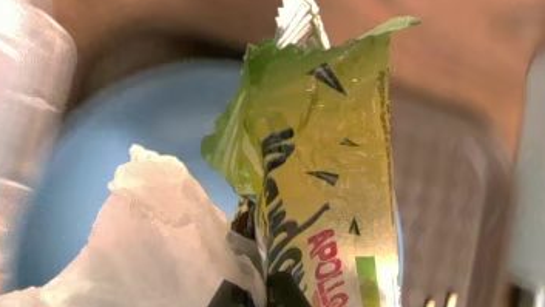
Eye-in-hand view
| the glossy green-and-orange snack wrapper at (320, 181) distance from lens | 9 centimetres |
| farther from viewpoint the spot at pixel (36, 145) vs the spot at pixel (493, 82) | the spot at pixel (493, 82) |
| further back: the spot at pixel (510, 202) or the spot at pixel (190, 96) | the spot at pixel (510, 202) |
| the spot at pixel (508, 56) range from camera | 37 centimetres |
